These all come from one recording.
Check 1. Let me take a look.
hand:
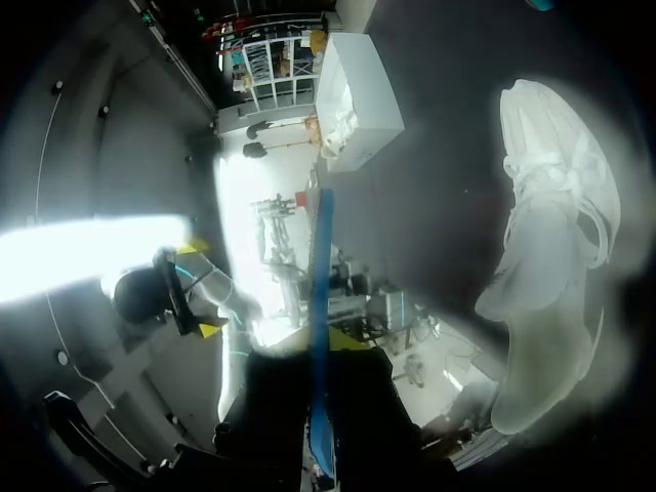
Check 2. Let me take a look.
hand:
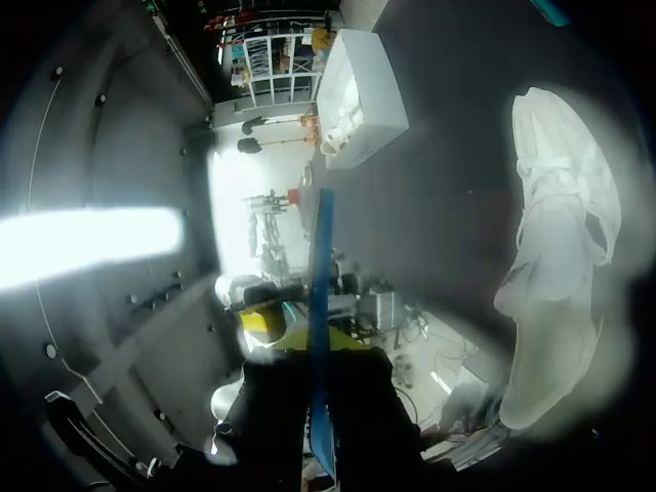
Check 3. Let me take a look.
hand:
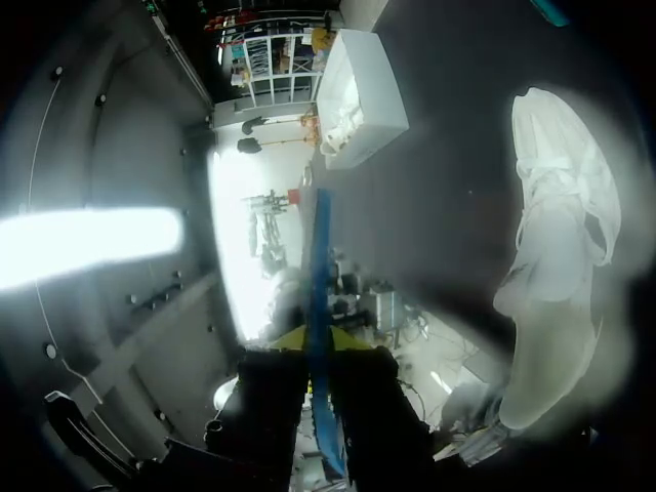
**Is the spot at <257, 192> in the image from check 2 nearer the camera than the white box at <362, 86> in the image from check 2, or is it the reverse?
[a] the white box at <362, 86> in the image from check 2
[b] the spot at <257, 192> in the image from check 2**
[a] the white box at <362, 86> in the image from check 2

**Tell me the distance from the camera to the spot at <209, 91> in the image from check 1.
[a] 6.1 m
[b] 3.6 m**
[b] 3.6 m

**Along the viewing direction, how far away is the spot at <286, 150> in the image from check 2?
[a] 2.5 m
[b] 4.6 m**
[b] 4.6 m

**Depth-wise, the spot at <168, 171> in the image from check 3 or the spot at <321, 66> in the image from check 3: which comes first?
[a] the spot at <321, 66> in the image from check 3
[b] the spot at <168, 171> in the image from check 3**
[a] the spot at <321, 66> in the image from check 3

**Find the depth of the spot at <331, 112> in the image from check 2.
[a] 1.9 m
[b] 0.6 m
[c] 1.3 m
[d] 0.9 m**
[b] 0.6 m

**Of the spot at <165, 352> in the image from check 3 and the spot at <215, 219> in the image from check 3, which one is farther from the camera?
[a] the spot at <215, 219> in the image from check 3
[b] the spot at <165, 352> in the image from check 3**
[a] the spot at <215, 219> in the image from check 3

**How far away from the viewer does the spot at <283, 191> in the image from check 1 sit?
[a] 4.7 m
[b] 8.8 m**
[a] 4.7 m

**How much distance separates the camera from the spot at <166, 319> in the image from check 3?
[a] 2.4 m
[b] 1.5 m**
[a] 2.4 m

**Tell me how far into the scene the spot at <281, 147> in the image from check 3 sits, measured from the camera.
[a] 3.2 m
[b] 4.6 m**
[b] 4.6 m

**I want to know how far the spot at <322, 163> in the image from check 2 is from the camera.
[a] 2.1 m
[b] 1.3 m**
[b] 1.3 m

